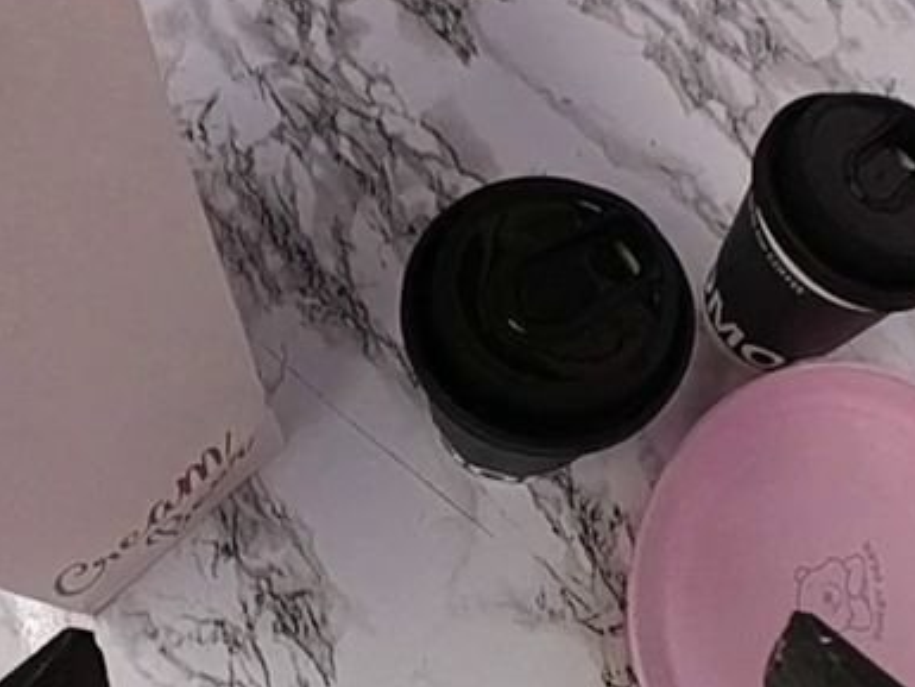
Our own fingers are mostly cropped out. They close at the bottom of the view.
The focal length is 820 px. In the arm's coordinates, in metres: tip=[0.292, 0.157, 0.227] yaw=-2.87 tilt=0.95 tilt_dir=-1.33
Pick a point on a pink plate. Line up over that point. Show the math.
Pink plate: pixel (835, 495)
Going straight down, the gripper lands at: (407, 676)
Gap right in the picture: about 0.185 m
Gap up in the picture: about 0.064 m
Picture right, in the arm's axes = (cos(yaw), sin(yaw)) = (cos(-2.87), sin(-2.87)) = (-0.963, -0.268)
Picture up, in the arm's axes = (-sin(yaw), cos(yaw)) = (0.268, -0.963)
Move = gap right * picture right + gap up * picture up = 0.185 * (-0.963, -0.268) + 0.064 * (0.268, -0.963) = (-0.161, -0.111) m
New position = tip + move = (0.292, 0.157) + (-0.161, -0.111) = (0.131, 0.046) m
Distance to move = sqrt((-0.161)^2 + (-0.111)^2) = 0.196 m
Lined up to begin with (within 0.02 m)? 0.196 >= 0.02, so no
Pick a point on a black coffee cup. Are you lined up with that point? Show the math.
Black coffee cup: pixel (543, 305)
Going straight down, the gripper lands at: (407, 676)
Gap right in the picture: about 0.035 m
Gap up in the picture: about 0.099 m
Picture right, in the arm's axes = (cos(yaw), sin(yaw)) = (cos(-2.87), sin(-2.87)) = (-0.963, -0.268)
Picture up, in the arm's axes = (-sin(yaw), cos(yaw)) = (0.268, -0.963)
Move = gap right * picture right + gap up * picture up = 0.035 * (-0.963, -0.268) + 0.099 * (0.268, -0.963) = (-0.007, -0.105) m
New position = tip + move = (0.292, 0.157) + (-0.007, -0.105) = (0.285, 0.052) m
Distance to move = sqrt((-0.007)^2 + (-0.105)^2) = 0.105 m
Lined up (within 0.02 m)? 0.105 >= 0.02, so no
